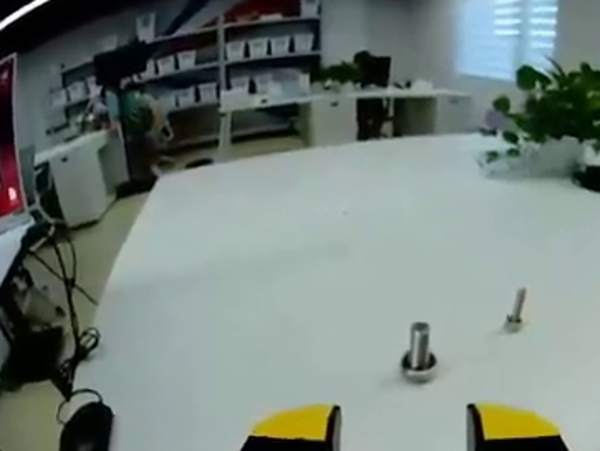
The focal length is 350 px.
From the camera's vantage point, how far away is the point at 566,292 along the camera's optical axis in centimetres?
38.3

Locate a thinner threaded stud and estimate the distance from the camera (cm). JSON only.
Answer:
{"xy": [514, 310], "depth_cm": 34.4}

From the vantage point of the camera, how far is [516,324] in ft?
1.128

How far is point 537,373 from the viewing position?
0.931ft

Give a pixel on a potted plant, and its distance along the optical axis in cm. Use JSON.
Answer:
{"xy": [566, 110], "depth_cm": 69.4}

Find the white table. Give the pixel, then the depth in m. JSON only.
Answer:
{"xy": [275, 261], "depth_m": 0.570}

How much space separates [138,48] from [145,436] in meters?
3.820

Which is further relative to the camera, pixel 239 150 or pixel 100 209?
pixel 239 150

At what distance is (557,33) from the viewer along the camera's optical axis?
208.0 centimetres

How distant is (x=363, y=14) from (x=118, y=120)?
3598 millimetres

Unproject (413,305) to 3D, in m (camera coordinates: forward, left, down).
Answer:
(0.424, -0.143, 0.103)

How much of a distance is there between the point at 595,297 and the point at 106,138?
12.647 feet

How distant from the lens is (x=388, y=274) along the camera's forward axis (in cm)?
49.4

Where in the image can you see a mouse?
[85, 440]

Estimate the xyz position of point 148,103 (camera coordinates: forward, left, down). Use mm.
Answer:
(4226, 2122, -1601)

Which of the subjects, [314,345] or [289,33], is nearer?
[314,345]

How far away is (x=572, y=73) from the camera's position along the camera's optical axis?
27.91 inches

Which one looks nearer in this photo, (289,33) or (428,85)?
(428,85)

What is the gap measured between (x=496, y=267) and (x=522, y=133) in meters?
0.553

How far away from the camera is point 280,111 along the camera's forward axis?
4.726 metres

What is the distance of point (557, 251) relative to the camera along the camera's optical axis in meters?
0.480
